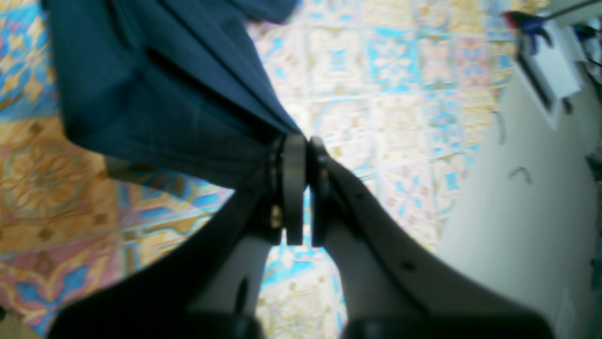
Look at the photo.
Q1. Can you tell me which is farther away, pixel (413, 175) or pixel (122, 24)?
A1. Pixel (413, 175).

Q2. Pixel (40, 238) is how far from the camera? Round it.
A2. 18 cm.

Q3. Depth of pixel (61, 121) from the viewer? Round it.
A3. 19 cm.

Q4. Using depth, how far is pixel (122, 24) from pixel (295, 210)? Round it.
A4. 20 cm.

Q5. Would pixel (116, 263) be more than 30 cm from the camera in this shot? Reply YES or NO.
A5. NO.

